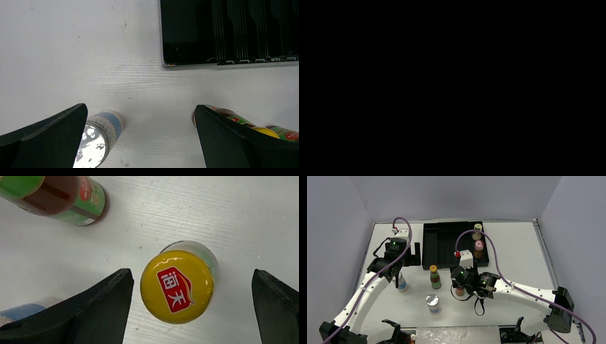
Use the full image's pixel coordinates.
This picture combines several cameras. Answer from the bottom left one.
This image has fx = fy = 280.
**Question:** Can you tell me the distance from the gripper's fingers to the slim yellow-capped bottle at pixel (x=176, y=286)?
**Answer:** roughly 28 millimeters

